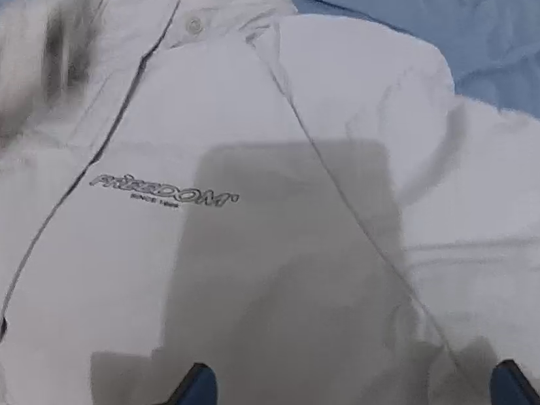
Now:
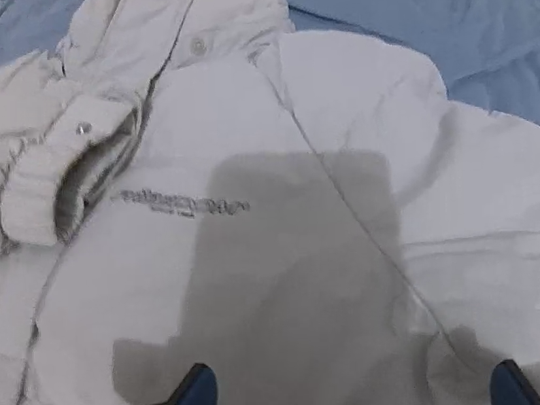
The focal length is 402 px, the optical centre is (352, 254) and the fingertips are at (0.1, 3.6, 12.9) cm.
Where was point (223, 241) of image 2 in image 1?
[210, 234]
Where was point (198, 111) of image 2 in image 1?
[190, 94]
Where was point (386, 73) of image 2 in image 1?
[392, 63]
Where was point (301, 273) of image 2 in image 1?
[295, 276]
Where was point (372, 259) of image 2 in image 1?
[372, 263]
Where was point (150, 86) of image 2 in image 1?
[140, 65]
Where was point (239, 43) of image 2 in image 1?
[238, 24]
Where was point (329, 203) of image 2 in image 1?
[327, 199]
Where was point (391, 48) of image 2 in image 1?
[399, 36]
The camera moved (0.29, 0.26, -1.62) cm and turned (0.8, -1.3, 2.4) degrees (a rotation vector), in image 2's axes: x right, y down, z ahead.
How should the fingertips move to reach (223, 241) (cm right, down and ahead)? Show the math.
In image 1: (210, 234)
Lens distortion: small
With the camera's turn undone = (210, 234) rotated by (-0.8, 1.3, -2.4) degrees = (220, 245)
Shift in y = 245 − 241 = 4 px, too small to triangulate
Depth by eye ≈ 17.0 cm
Right of the camera ≈ -5.7 cm
Down from the camera ≈ -0.6 cm
From the fingertips = (right, down, depth) − fingertips = (-5.7, -0.6, 17.0) − (0.1, 3.6, 12.9) = (-5.8, -4.2, 4.1) cm
Between the fingers? no
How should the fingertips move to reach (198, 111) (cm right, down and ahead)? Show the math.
In image 1: (190, 94)
Lens distortion: too large to triangulate
Depth by eye ≈ 20.8 cm
Right of the camera ≈ -8.8 cm
Down from the camera ≈ -8.2 cm
From the fingertips = (right, down, depth) − fingertips = (-8.8, -8.2, 20.8) − (0.1, 3.6, 12.9) = (-8.9, -11.8, 7.9) cm
Between the fingers? no
